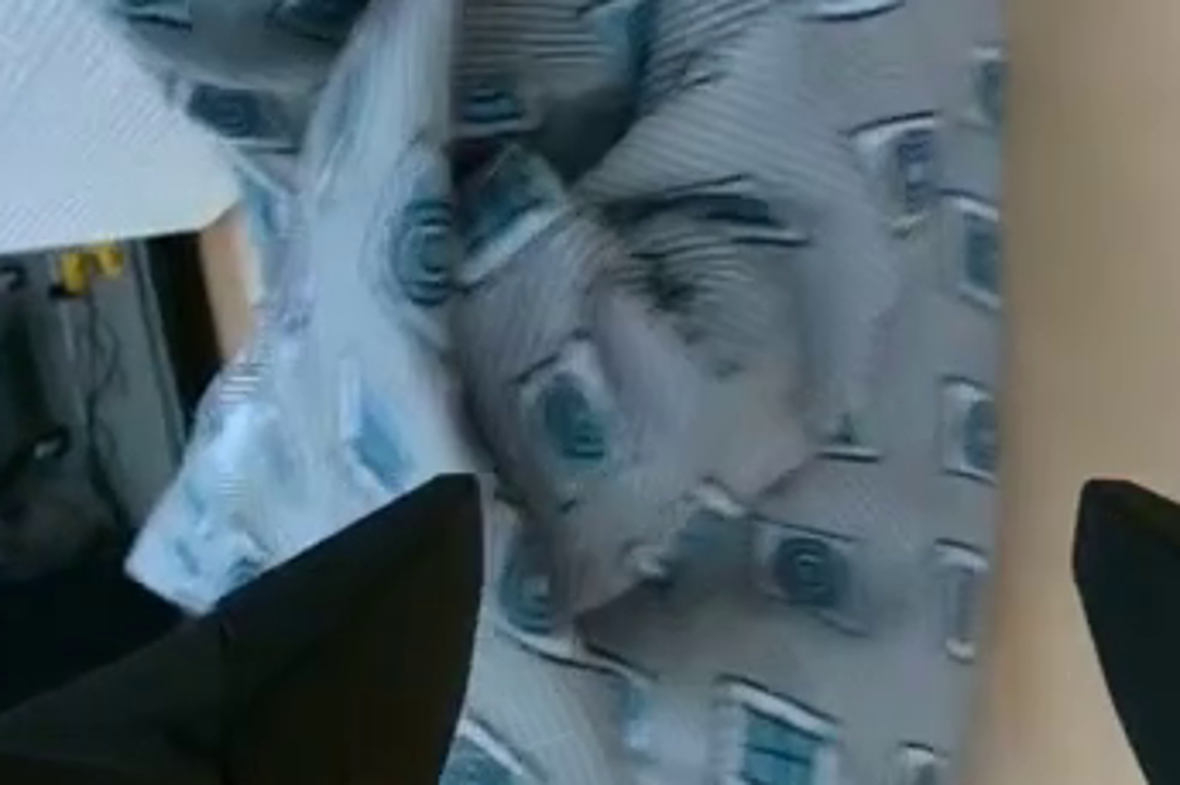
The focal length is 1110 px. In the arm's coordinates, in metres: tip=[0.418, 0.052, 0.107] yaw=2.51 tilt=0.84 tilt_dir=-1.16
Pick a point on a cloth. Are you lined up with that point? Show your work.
Cloth: pixel (660, 289)
Spot straight below the gripper: (1137, 467)
Offset right in the picture: about -0.025 m
Offset up in the picture: about 0.025 m
Picture right, in the arm's axes = (cos(yaw), sin(yaw)) = (cos(2.51), sin(2.51)) = (-0.807, 0.590)
Picture up, in the arm's axes = (-sin(yaw), cos(yaw)) = (-0.590, -0.807)
Move = offset right * picture right + offset up * picture up = -0.025 * (-0.807, 0.590) + 0.025 * (-0.590, -0.807) = (0.005, -0.035) m
Target = tip + move = (0.418, 0.052) + (0.005, -0.035) = (0.423, 0.017) m
Distance to move = sqrt(0.005^2 + (-0.035)^2) = 0.035 m
Lined up (within 0.02 m)? 0.035 >= 0.02, so no
